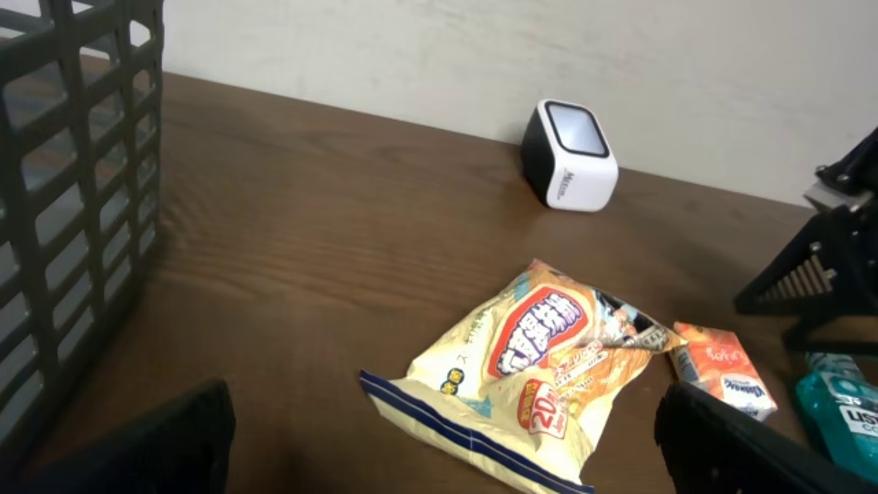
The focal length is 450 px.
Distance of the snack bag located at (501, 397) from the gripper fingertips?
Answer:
Estimated at 17.1 cm.
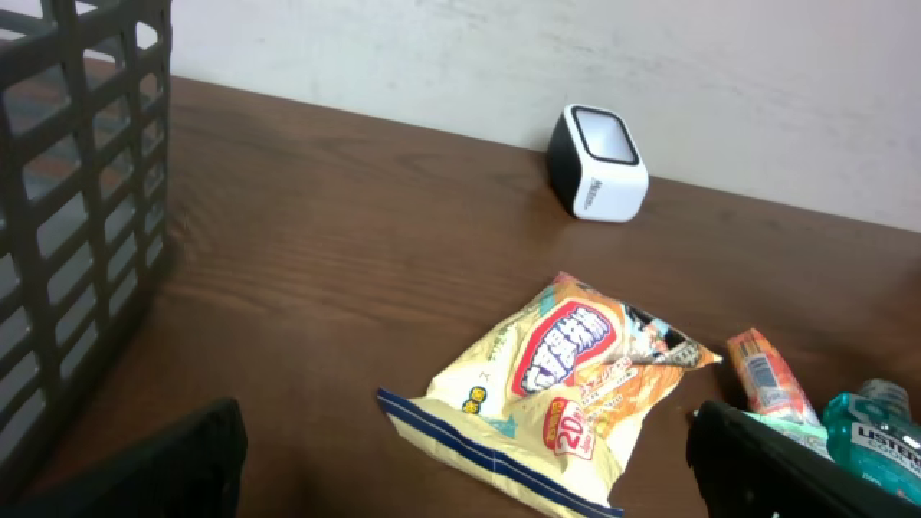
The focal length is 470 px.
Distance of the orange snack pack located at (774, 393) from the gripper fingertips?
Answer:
Estimated at 31.2 cm.
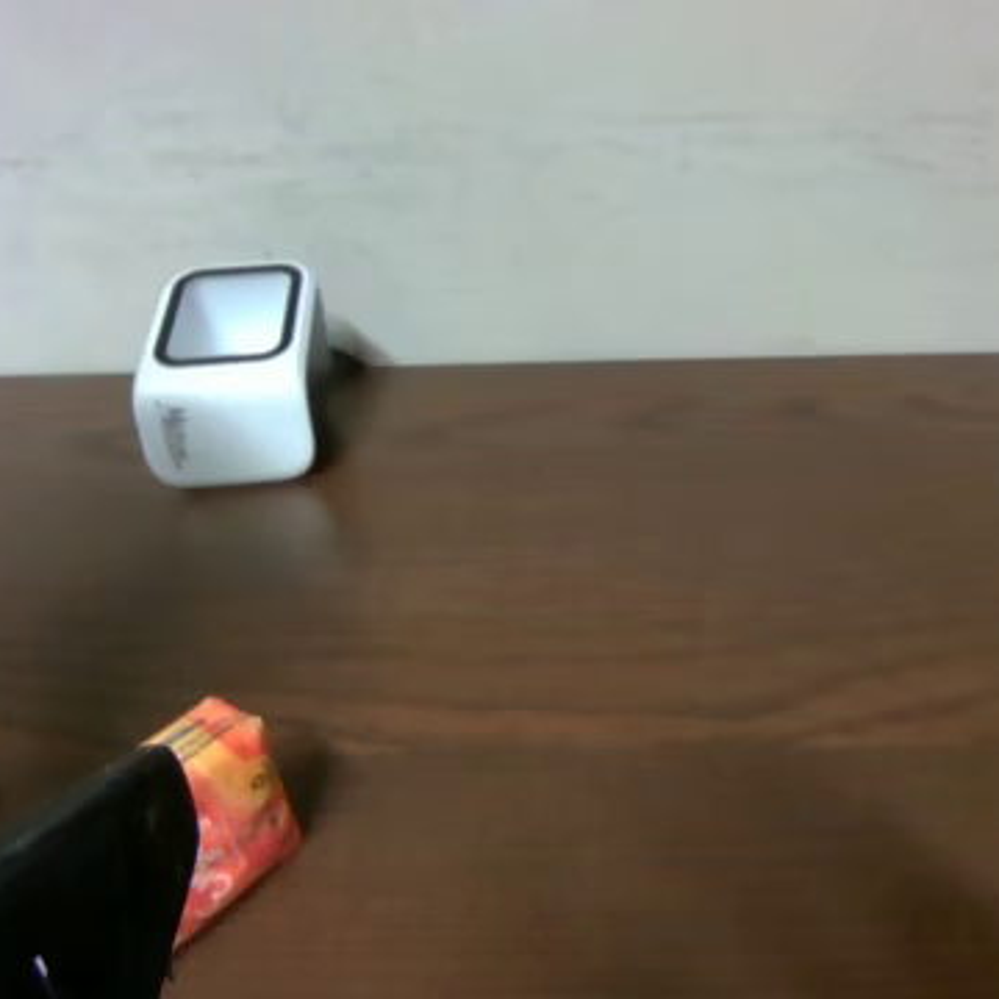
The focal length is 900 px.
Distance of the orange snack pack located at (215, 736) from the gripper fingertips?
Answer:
Estimated at 20.1 cm.
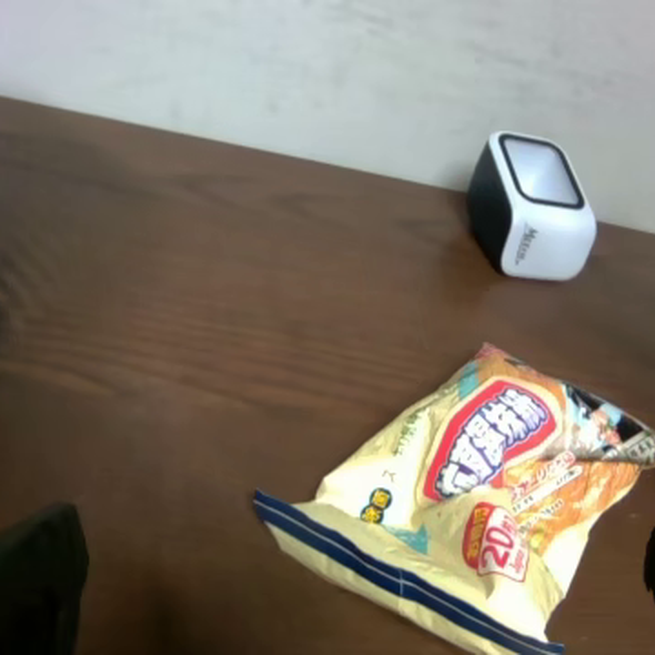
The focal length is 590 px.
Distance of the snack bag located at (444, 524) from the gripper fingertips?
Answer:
Estimated at 17.0 cm.
